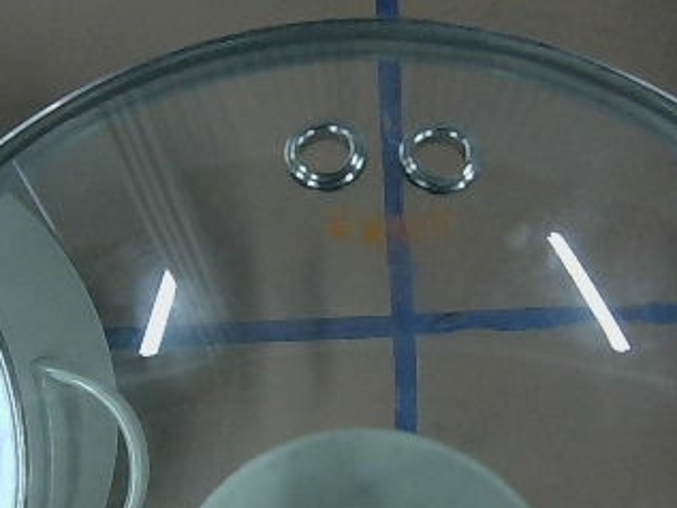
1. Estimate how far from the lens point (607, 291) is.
Its depth is about 0.436 m.
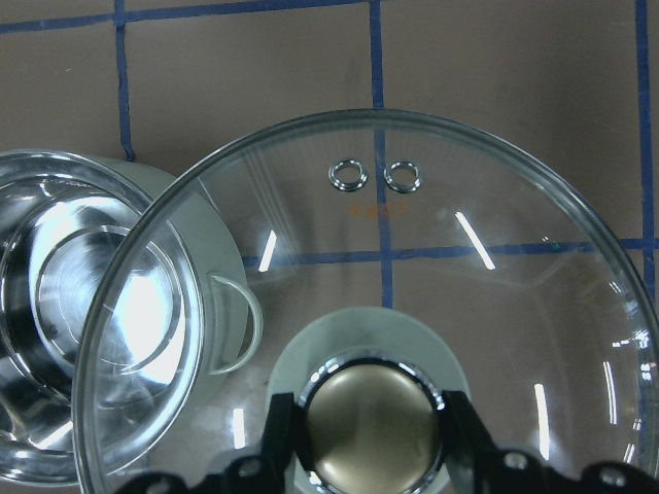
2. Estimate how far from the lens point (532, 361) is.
Its depth is about 0.430 m.
